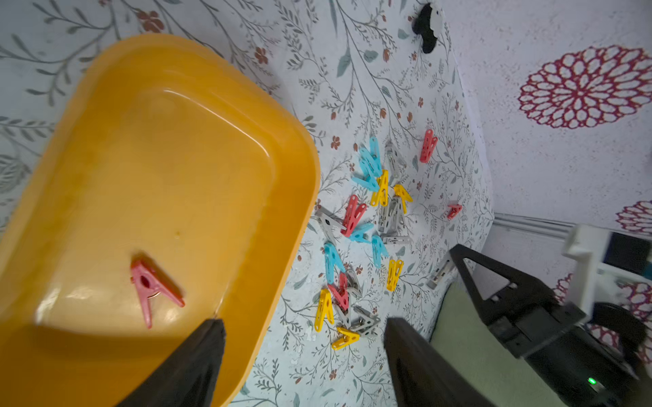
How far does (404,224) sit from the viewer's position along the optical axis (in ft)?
1.45

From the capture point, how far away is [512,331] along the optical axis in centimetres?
21.5

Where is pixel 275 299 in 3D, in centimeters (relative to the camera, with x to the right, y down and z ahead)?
(-3.0, 8.0, 19.9)

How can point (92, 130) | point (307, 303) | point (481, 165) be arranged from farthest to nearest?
point (481, 165) > point (307, 303) > point (92, 130)

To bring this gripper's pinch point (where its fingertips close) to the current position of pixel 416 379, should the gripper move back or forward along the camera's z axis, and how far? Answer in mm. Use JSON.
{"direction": "back", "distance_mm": 23}

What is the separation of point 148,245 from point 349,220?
236 millimetres

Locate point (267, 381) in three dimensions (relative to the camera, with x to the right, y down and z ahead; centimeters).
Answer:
(-5.4, 21.8, 29.4)

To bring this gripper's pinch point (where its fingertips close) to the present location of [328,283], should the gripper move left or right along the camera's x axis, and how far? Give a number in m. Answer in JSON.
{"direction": "right", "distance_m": 0.027}

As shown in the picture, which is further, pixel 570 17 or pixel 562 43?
pixel 562 43

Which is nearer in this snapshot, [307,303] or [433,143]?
[307,303]

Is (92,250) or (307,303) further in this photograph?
(307,303)

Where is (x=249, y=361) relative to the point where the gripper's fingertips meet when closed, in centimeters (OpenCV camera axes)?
(-5.1, 7.7, 9.8)

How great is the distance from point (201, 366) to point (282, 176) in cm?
18.0

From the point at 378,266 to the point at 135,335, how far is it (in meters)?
0.34

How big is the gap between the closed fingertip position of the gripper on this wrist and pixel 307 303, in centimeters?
23.4

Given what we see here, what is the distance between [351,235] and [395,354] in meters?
0.25

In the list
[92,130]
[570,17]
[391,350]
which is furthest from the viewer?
[570,17]

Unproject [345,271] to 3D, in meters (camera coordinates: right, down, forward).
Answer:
(0.056, 0.102, 0.355)

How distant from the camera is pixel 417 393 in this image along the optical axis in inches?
2.95

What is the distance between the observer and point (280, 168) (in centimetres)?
24.0

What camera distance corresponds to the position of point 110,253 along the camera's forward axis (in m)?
0.17

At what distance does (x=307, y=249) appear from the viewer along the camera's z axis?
0.30 meters

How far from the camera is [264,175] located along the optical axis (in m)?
0.24

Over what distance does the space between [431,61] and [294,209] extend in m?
0.40

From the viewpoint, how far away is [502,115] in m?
0.53

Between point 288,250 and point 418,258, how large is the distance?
0.40m

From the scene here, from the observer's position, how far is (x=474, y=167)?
0.62 m
